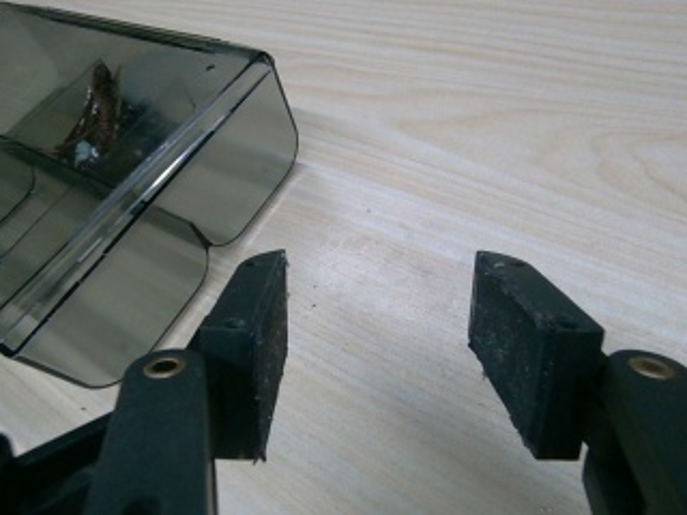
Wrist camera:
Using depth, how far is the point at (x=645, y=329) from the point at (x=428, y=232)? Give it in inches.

2.8

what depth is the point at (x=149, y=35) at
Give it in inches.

7.6

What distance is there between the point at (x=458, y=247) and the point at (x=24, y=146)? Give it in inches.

7.6

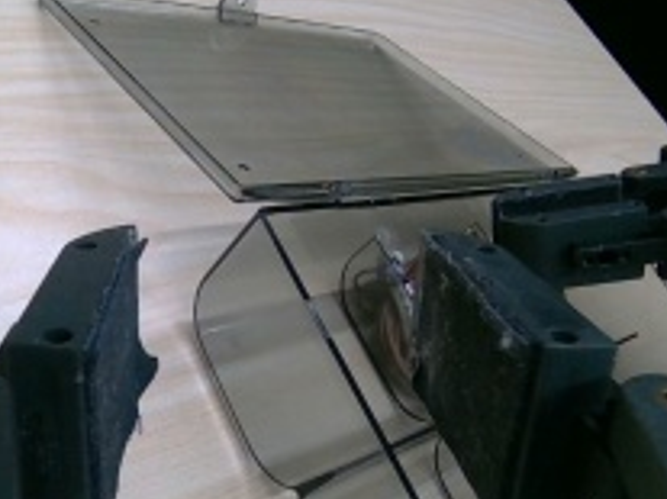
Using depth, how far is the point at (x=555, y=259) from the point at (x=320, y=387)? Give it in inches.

3.5

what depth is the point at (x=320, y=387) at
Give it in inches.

6.2

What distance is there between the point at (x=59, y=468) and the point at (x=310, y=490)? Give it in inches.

5.1

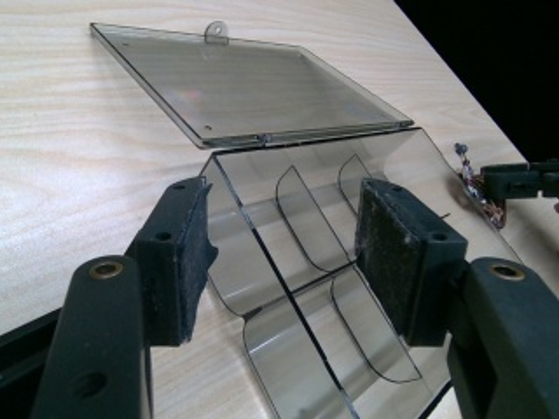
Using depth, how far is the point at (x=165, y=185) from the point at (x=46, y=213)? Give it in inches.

2.1

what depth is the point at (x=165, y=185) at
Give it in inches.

7.2

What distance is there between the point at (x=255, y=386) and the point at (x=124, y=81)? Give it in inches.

6.7

